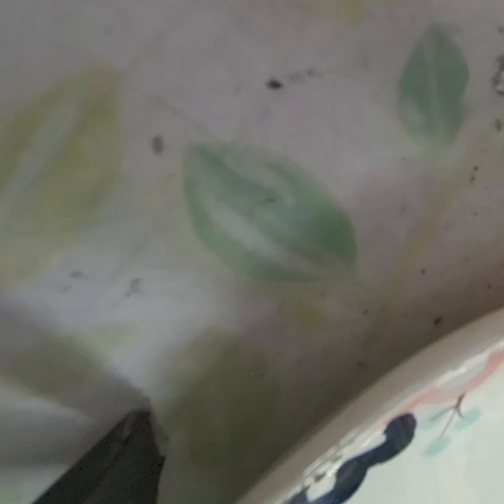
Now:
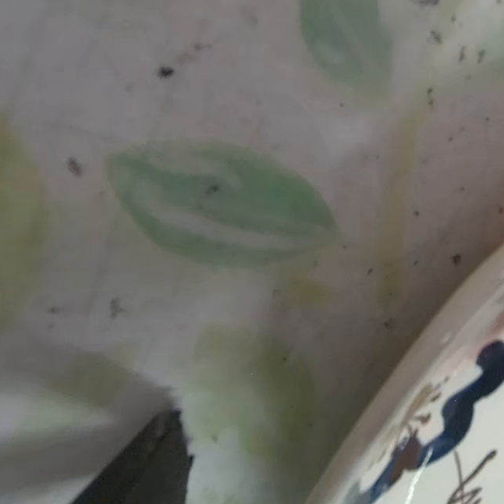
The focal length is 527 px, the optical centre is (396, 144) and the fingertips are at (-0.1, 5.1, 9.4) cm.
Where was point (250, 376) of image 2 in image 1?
[223, 385]
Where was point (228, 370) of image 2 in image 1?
[206, 375]
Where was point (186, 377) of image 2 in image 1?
[168, 373]
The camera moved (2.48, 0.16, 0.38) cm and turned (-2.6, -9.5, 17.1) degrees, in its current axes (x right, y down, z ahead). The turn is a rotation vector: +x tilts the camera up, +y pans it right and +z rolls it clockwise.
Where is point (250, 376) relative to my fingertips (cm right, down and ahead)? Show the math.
Match in image 1: (223, 385)
Lens distortion: small
Without the rotation = (223, 385) rotated by (2.6, 9.5, -17.1) degrees = (387, 376)
Disparity in x = 387 − 250 = 137 px
Pixels from centre = 387 − 396 = -9 px
Depth = (focal length × move right − pixels from centre × move ahead) / disparity = (527 × 2.48 − (-9) × 0.38) / 137 = (1306.96 − (-3.42)) / 137 = 1310.38 / 137 = 9.6 cm
Right of the camera ≈ -2.6 cm
Down from the camera ≈ 3.9 cm
Offset = (right, down, depth) − fingertips = (-2.6, 3.9, 9.6) − (-0.1, 5.1, 9.4) = (-2.5, -1.2, 0.2) cm
Would the fingertips close on that exact spot? maybe
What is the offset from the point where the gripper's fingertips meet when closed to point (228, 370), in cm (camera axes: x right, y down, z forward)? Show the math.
Match in image 1: (206, 375)
Lens distortion: small
Without the rotation = (206, 375) rotated by (2.6, 9.5, -17.1) degrees = (369, 371)
Disparity in x = 369 − 228 = 141 px
Pixels from centre = 369 − 396 = -27 px
Depth = (focal length × move right − pixels from centre × move ahead) / disparity = (527 × 2.48 − (-27) × 0.38) / 141 = (1306.96 − (-10.26)) / 141 = 1317.22 / 141 = 9.3 cm
Right of the camera ≈ -3.0 cm
Down from the camera ≈ 3.8 cm
Offset = (right, down, depth) − fingertips = (-3.0, 3.8, 9.3) − (-0.1, 5.1, 9.4) = (-2.9, -1.3, -0.1) cm
Would the fingertips close on that exact spot? maybe
